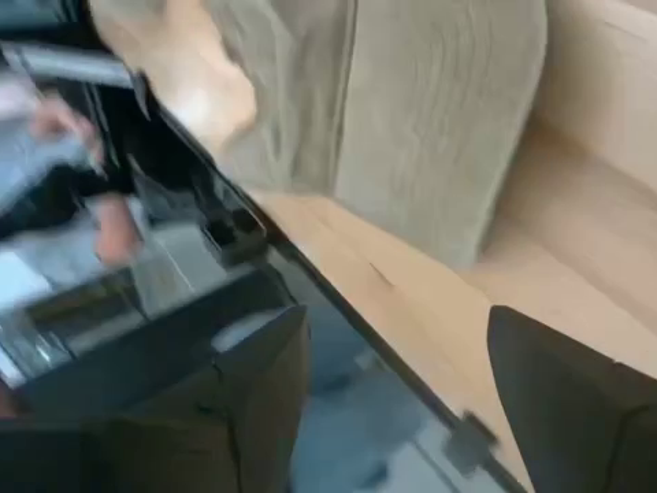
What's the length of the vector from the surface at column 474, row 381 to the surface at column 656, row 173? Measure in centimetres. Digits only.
16.2
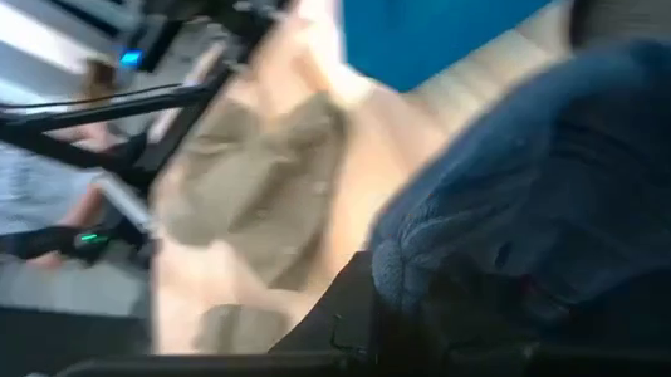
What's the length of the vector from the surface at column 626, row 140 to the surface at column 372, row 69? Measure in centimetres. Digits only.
24.8
